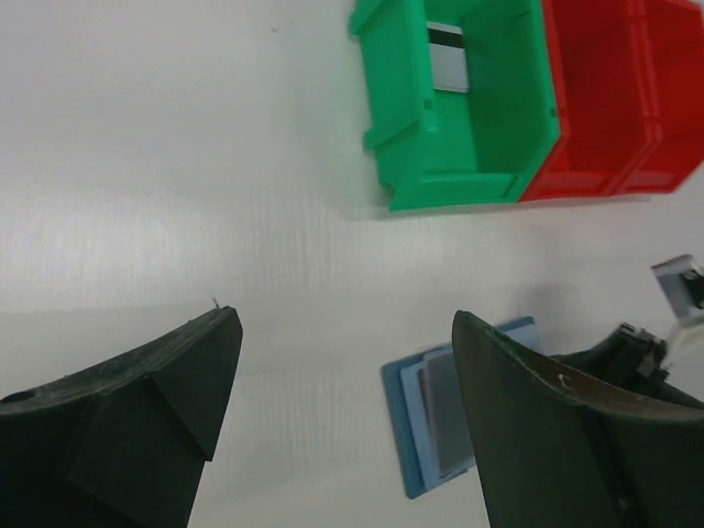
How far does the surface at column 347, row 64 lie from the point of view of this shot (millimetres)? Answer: 322 mm
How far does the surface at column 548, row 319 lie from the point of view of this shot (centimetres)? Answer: 39.9 cm
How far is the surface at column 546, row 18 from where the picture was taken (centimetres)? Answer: 30.7 cm
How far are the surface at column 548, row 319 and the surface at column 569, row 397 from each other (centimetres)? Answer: 35.7 cm
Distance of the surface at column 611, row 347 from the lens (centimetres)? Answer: 28.4 cm
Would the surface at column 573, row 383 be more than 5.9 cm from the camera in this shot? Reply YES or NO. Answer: YES
